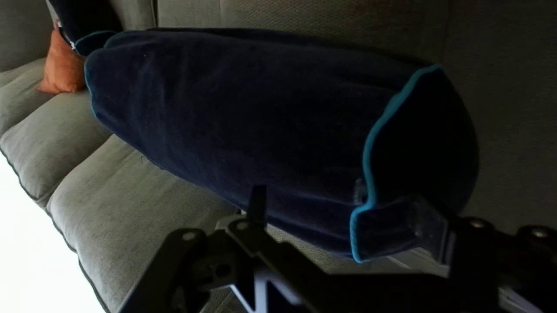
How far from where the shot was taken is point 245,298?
0.370 ft

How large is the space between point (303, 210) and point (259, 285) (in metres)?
0.092

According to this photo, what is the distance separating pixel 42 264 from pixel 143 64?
0.804 m

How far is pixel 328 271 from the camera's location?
46.0 cm

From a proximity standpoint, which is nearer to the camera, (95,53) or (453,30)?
(95,53)

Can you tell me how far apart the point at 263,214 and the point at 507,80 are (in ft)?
2.943

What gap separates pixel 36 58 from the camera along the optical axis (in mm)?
1575

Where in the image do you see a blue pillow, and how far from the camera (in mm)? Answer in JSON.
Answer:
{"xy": [243, 117], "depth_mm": 211}

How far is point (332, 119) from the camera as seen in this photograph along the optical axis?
172 millimetres

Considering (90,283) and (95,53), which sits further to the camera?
(90,283)

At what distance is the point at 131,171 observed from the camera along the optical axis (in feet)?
2.447

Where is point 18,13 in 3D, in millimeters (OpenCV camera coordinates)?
(-1173, -652, 1430)

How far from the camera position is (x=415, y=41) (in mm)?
313

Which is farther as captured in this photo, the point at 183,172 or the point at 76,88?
the point at 76,88

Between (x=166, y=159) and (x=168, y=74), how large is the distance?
0.084m

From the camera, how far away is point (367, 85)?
0.173 meters

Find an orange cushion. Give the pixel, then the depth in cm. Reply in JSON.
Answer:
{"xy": [64, 65], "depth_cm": 111.7}

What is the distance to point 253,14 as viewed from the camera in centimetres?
32.9

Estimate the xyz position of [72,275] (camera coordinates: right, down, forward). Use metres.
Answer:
(-0.530, 0.298, 0.812)
